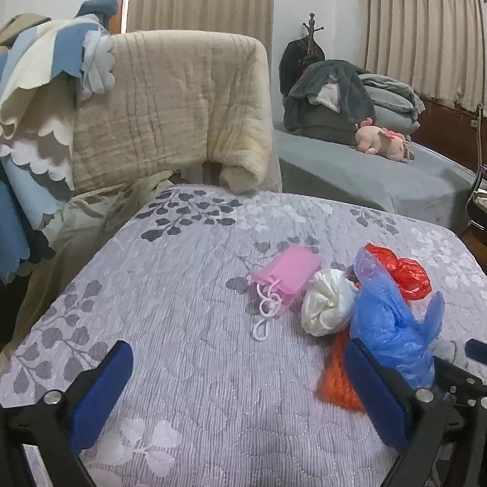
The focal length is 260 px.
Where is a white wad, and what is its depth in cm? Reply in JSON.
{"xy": [327, 302], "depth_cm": 19.0}
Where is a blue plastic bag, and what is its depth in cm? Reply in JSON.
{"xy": [391, 321], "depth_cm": 15.6}
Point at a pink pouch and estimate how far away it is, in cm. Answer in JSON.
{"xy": [287, 277], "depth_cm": 23.8}
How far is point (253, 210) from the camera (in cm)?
38.7
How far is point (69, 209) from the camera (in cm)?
146.2
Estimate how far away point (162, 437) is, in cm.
13.9
